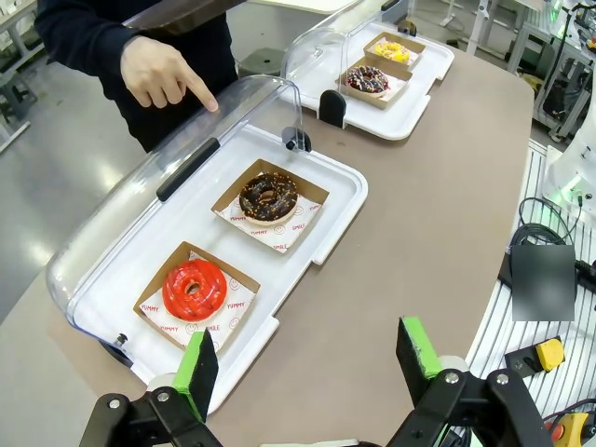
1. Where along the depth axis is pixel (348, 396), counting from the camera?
0.399 meters
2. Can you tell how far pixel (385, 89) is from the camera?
0.687 meters
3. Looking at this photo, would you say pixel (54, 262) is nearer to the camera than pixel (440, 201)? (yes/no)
yes
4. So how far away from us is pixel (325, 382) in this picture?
0.411 meters
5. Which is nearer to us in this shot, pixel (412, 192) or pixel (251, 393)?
pixel (251, 393)
